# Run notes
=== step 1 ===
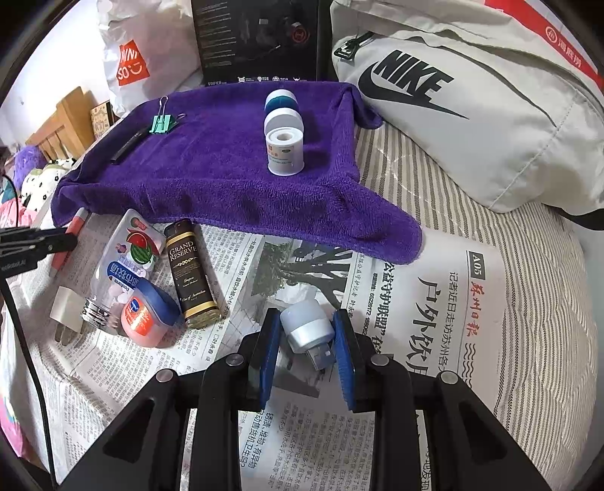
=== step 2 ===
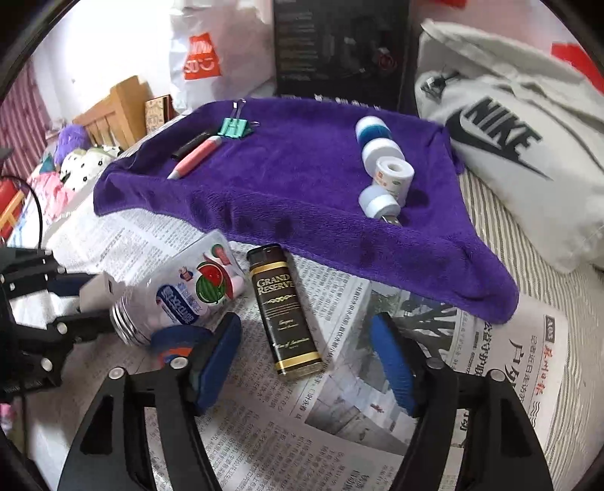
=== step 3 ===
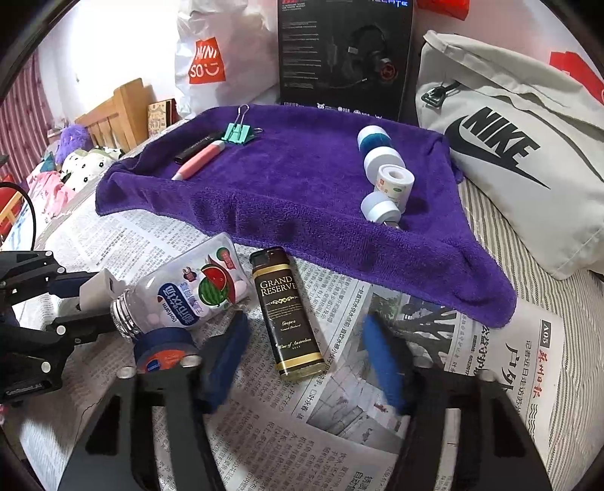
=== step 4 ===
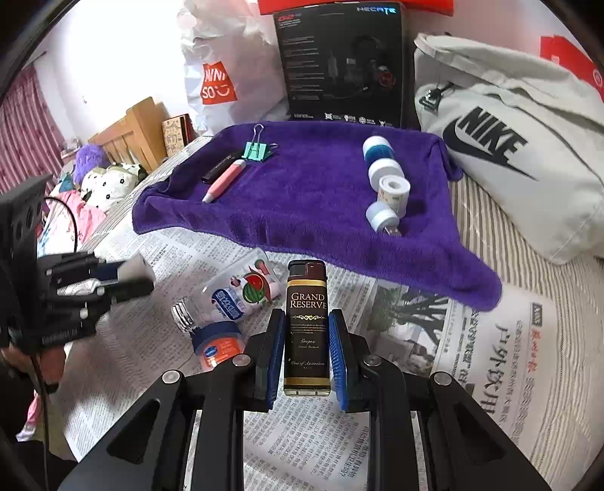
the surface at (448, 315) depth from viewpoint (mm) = 141
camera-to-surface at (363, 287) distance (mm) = 168
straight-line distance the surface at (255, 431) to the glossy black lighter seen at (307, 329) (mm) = 77
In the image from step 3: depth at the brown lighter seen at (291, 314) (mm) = 116
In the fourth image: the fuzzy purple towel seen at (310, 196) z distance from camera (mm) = 235
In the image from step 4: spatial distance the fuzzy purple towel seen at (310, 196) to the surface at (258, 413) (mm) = 201
